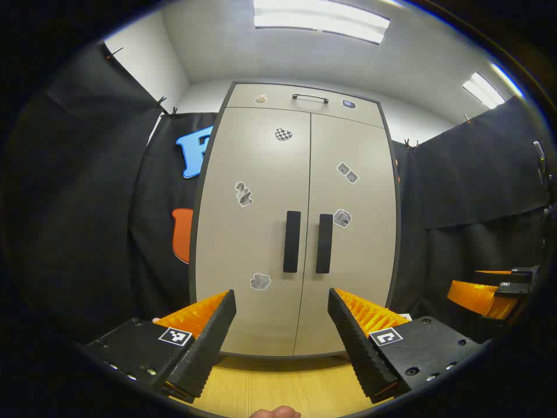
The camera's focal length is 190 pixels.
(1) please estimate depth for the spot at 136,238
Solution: 74 centimetres
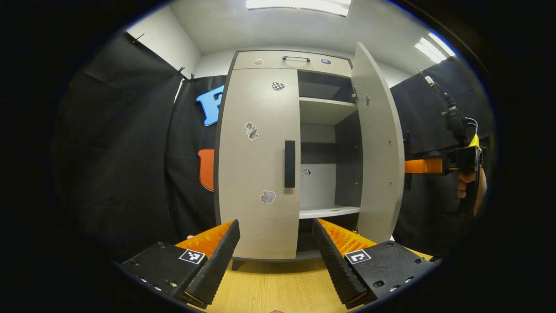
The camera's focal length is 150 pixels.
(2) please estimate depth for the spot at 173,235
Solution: 67 centimetres
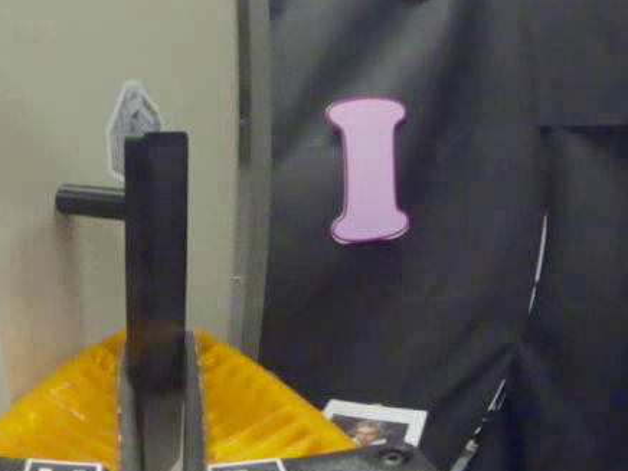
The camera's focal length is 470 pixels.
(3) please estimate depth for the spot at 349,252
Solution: 35 centimetres
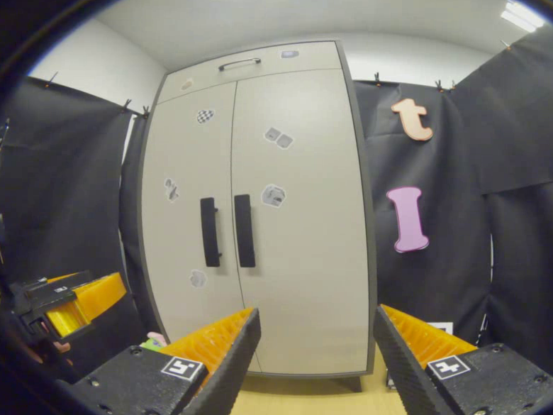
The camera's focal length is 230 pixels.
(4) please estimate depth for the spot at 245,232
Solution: 43 centimetres
